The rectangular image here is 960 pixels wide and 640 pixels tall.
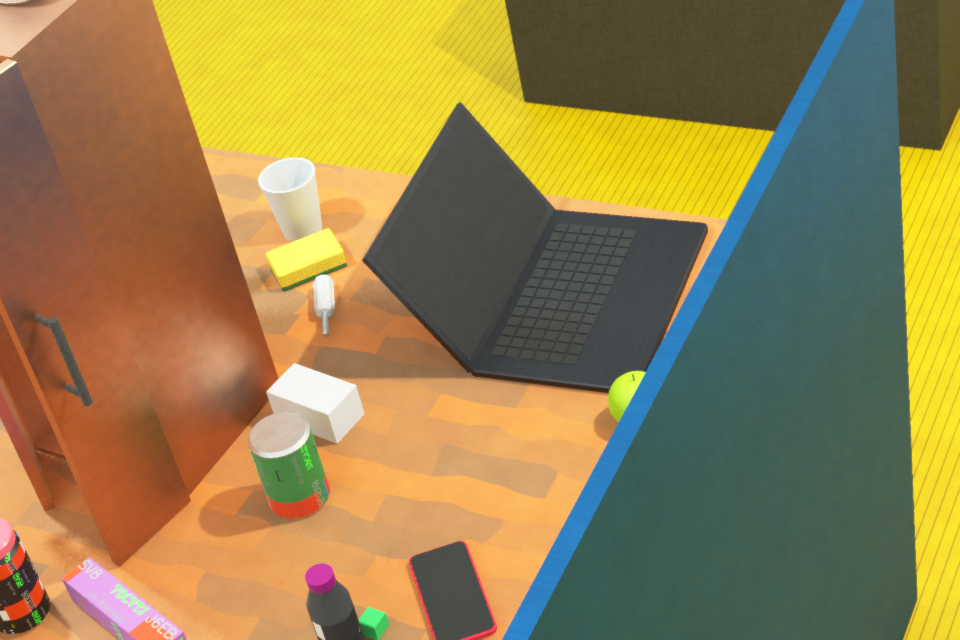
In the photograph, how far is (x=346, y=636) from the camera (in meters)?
1.994

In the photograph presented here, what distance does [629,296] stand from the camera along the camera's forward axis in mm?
2397

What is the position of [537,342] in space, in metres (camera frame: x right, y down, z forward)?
(0.072, 0.028, 2.360)

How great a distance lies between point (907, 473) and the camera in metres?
2.653

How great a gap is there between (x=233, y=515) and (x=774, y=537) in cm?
63.7

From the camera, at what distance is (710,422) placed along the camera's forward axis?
1.807 meters

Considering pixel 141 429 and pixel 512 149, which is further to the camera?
pixel 512 149

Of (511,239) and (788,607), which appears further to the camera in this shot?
(511,239)

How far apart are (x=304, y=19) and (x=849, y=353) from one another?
249.5 cm

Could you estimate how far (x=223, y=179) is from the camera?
2.774 m

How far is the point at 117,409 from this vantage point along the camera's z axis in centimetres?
212.4

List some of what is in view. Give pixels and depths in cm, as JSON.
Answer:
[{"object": "sponge", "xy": [306, 259], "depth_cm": 254.6}, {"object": "laptop", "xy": [528, 269], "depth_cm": 247.3}]

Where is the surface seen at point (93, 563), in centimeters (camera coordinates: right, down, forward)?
(-44.3, 27.9, 216.9)

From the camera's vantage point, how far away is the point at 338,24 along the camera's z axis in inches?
174.29

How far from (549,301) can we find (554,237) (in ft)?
0.427

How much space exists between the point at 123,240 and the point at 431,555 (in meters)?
0.490

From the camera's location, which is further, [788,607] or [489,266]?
[489,266]

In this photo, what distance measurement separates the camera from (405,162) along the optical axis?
12.986ft
